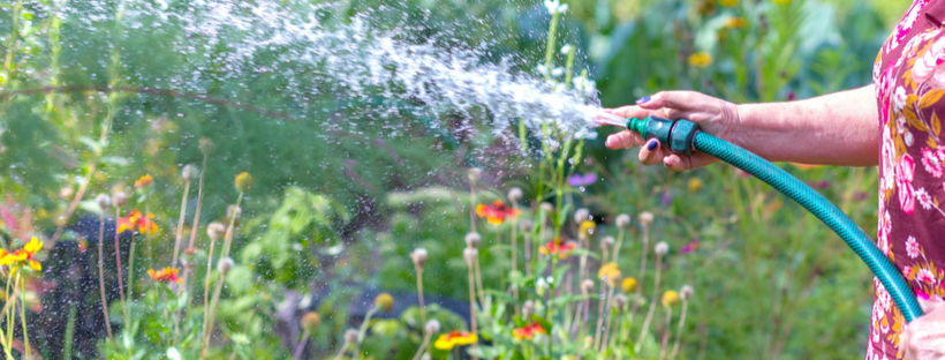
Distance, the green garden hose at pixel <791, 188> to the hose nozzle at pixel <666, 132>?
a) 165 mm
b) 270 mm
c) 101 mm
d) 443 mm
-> a)
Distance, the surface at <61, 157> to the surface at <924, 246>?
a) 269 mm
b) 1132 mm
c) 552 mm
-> b)
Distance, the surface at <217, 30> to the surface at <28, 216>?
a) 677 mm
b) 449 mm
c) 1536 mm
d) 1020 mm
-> b)
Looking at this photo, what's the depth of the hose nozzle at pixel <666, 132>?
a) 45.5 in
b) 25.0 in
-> a)
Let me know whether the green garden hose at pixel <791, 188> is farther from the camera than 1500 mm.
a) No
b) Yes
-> a)
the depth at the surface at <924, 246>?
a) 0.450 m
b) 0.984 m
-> b)
